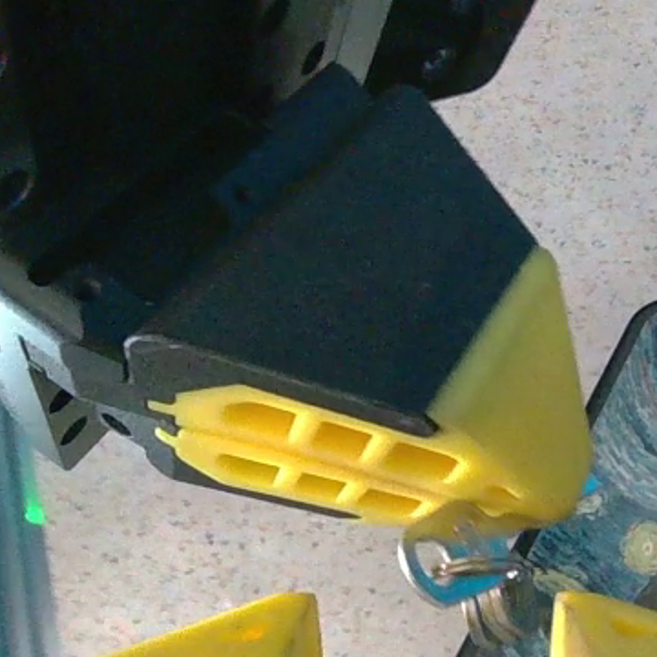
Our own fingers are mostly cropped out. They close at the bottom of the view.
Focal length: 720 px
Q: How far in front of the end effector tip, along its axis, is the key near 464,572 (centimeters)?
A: 1.5 cm
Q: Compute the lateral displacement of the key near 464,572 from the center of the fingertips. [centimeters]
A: 0.5 cm right
